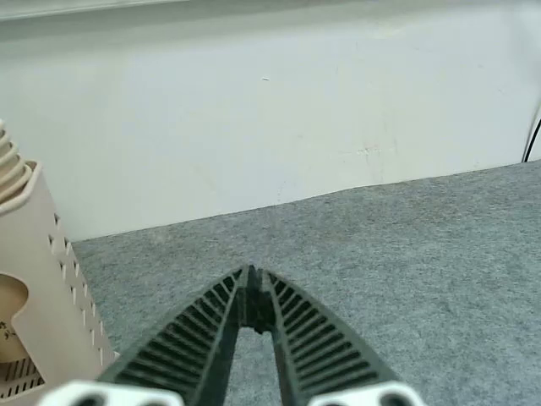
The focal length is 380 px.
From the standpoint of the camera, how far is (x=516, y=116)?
0.51 metres

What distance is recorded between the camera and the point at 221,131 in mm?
444

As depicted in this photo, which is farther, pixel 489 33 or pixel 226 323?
pixel 489 33

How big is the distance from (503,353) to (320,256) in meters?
0.17

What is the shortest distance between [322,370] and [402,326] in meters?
0.23

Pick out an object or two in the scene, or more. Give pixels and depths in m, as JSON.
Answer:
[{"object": "basket", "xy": [38, 279], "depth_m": 0.184}]

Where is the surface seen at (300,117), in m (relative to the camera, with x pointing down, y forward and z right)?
(-0.102, 0.455, 0.024)

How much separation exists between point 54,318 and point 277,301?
145mm

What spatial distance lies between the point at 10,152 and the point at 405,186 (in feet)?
1.41

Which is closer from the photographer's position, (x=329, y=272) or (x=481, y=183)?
(x=329, y=272)

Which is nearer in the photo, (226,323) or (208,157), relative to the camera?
(226,323)

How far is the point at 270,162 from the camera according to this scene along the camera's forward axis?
0.47 meters

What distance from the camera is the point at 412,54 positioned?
44.8 centimetres

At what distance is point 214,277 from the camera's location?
1.199ft

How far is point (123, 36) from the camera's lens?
387 mm

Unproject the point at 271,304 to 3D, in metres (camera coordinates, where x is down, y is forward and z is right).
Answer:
(0.029, 0.112, -0.002)

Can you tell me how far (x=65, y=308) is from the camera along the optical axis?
0.20 metres

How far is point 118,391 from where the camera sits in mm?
71
